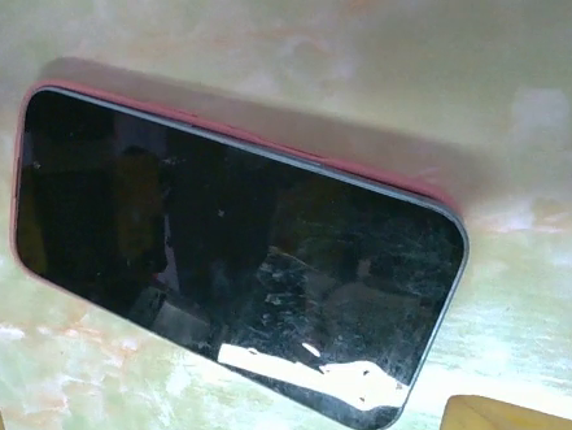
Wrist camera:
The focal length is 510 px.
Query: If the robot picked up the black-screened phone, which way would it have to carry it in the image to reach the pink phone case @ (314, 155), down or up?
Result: Up.
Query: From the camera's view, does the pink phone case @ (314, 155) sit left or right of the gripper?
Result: Right.
